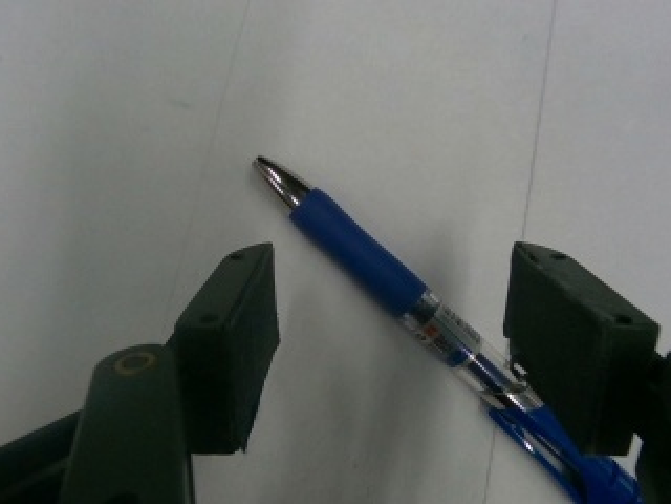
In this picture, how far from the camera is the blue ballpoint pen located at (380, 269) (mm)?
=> 115 millimetres
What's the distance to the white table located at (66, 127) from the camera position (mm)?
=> 120 millimetres
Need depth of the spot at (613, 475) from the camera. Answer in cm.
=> 11.5 centimetres
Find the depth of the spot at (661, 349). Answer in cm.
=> 13.2 centimetres
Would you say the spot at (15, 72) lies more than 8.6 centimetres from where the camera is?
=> Yes
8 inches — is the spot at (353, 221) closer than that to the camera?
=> Yes
